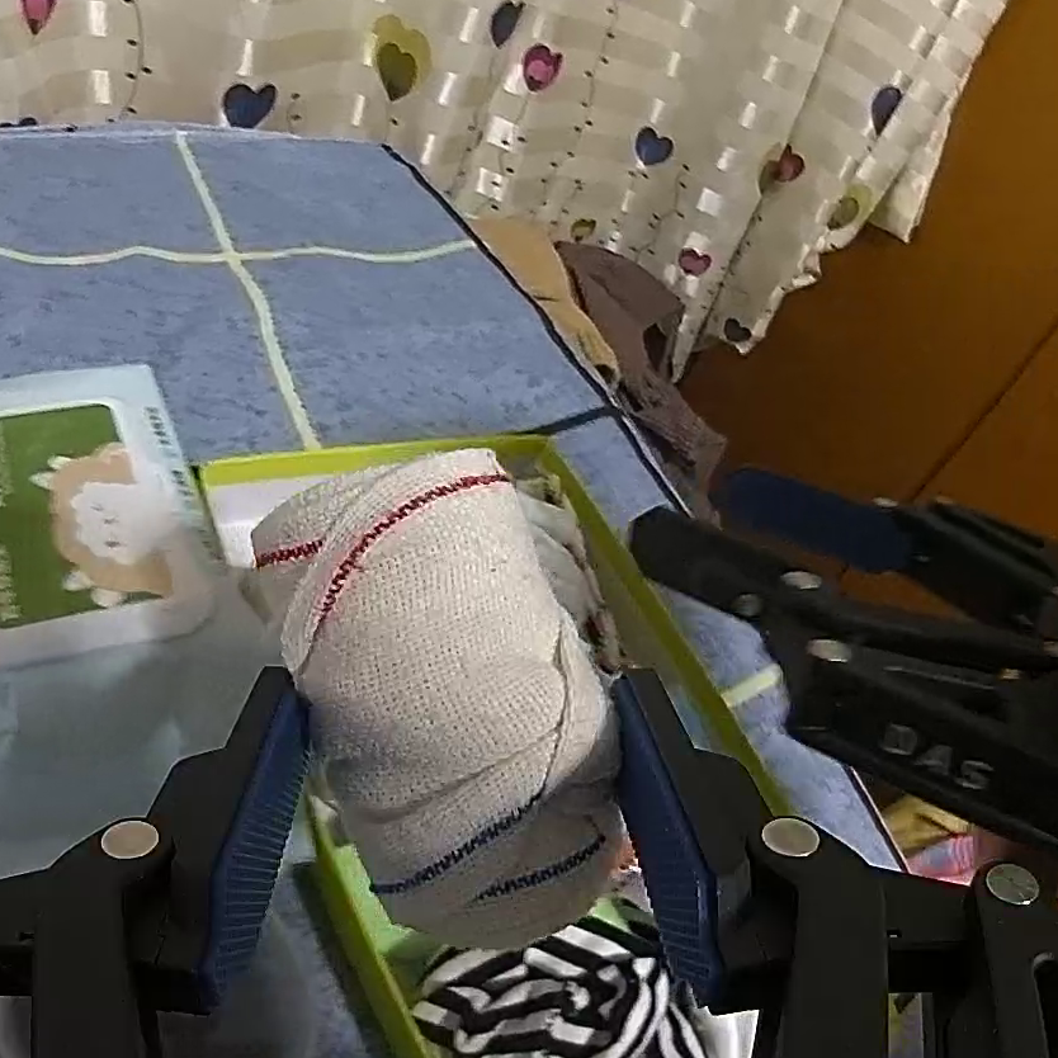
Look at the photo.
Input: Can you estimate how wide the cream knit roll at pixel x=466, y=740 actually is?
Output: Approximately 1.7in
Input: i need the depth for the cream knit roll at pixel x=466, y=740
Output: Approximately 3.9in
